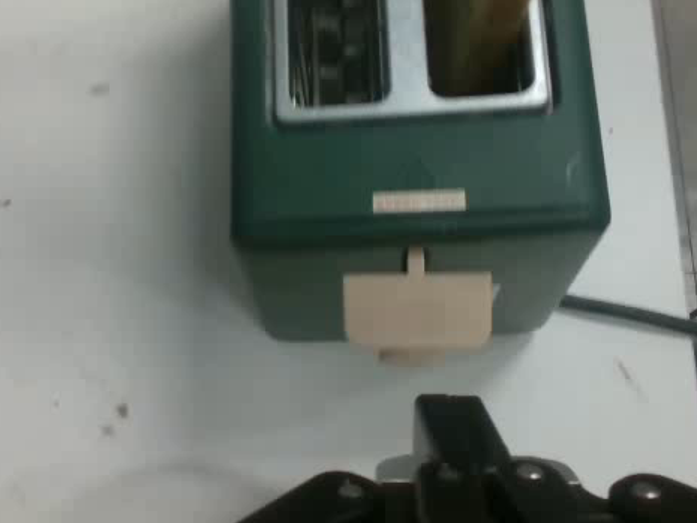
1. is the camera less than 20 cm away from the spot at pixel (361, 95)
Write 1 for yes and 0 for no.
0
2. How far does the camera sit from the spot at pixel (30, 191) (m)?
0.479 m
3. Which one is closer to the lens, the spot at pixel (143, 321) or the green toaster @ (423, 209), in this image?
The green toaster @ (423, 209)
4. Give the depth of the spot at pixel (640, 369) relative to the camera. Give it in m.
0.441 m
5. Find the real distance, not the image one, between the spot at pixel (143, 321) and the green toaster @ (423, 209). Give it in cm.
21.0 cm
